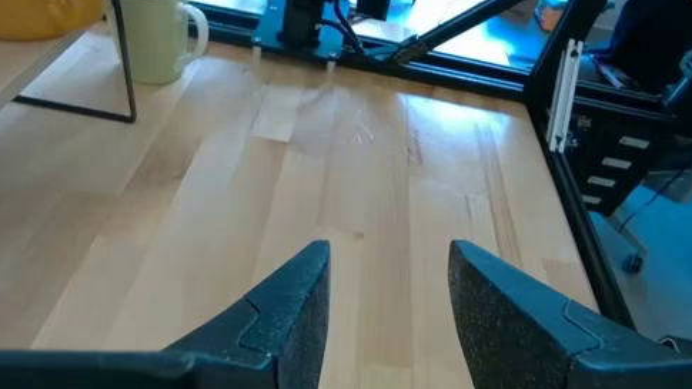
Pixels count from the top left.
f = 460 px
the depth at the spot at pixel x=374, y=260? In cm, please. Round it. 45 cm
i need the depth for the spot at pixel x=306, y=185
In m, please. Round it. 0.50 m
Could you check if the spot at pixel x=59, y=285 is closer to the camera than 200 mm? no
